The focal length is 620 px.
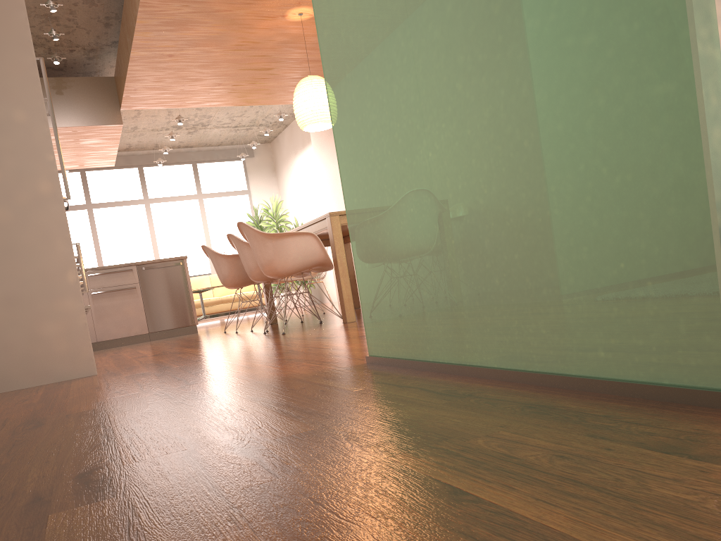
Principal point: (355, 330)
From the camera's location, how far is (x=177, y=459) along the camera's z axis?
1201 mm

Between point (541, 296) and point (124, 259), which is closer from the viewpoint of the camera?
point (541, 296)

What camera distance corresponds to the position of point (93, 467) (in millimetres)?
1251

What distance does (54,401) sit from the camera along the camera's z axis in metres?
2.53

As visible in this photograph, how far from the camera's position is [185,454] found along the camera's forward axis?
1232mm

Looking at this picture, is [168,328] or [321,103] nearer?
[321,103]

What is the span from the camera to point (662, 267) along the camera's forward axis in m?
1.02

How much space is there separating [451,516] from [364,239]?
140cm

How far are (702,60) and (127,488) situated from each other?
14.3 ft

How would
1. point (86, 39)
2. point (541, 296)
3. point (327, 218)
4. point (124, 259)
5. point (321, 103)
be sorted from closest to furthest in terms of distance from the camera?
point (541, 296)
point (327, 218)
point (321, 103)
point (86, 39)
point (124, 259)

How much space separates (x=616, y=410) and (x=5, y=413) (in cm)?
227

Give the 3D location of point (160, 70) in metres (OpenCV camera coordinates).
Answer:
(-2.04, -2.73, 6.52)

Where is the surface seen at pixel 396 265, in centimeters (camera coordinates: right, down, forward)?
(12, -19, 185)

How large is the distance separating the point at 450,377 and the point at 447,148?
0.57 m

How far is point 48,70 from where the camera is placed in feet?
24.7

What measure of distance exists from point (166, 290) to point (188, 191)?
5.69 meters

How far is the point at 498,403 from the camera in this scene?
4.06 ft

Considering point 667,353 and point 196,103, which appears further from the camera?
point 196,103

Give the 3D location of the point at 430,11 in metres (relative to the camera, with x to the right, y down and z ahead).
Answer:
(0.18, -0.76, 1.47)

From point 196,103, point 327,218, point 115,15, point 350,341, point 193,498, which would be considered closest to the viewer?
point 193,498

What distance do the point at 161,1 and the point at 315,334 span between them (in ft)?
10.6

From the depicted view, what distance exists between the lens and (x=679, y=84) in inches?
36.9

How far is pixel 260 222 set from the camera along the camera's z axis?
40.0ft
